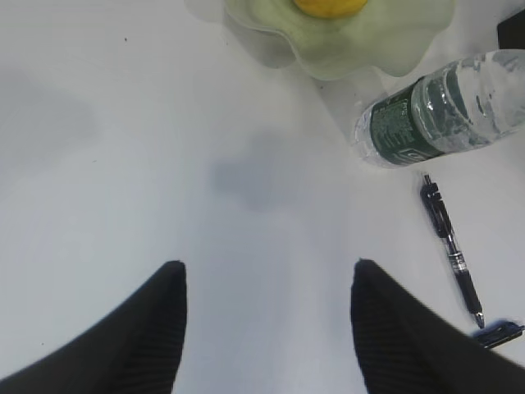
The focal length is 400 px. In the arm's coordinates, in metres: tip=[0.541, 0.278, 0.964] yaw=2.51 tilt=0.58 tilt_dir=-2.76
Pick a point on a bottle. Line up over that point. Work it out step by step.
Bottle: pixel (465, 106)
Where the gripper would land: (182, 253)
Error right in the image ≈ 0.155 m
Error up in the image ≈ 0.096 m
Image right, in the arm's axes = (cos(yaw), sin(yaw)) = (cos(2.51), sin(2.51)) = (-0.807, 0.590)
Image up, in the arm's axes = (-sin(yaw), cos(yaw)) = (-0.590, -0.807)
Move = error right × image right + error up × image up = 0.155 × (-0.807, 0.590) + 0.096 × (-0.590, -0.807) = (-0.182, 0.014) m
Target = tip + move = (0.541, 0.278) + (-0.182, 0.014) = (0.359, 0.292) m
Length of the move = √((-0.182)² + 0.014²) = 0.183 m
Lined up to begin with (within 0.02 m)? 0.183 ≥ 0.02, so no
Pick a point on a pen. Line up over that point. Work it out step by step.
Pen: pixel (431, 194)
Where the gripper would land: (182, 253)
Error right in the image ≈ 0.220 m
Error up in the image ≈ 0.052 m
Image right, in the arm's axes = (cos(yaw), sin(yaw)) = (cos(2.51), sin(2.51)) = (-0.807, 0.590)
Image up, in the arm's axes = (-sin(yaw), cos(yaw)) = (-0.590, -0.807)
Move = error right × image right + error up × image up = 0.220 × (-0.807, 0.590) + 0.052 × (-0.590, -0.807) = (-0.208, 0.088) m
Target = tip + move = (0.541, 0.278) + (-0.208, 0.088) = (0.333, 0.366) m
Length of the move = √((-0.208)² + 0.088²) = 0.226 m
Lined up to begin with (within 0.02 m)? 0.226 ≥ 0.02, so no
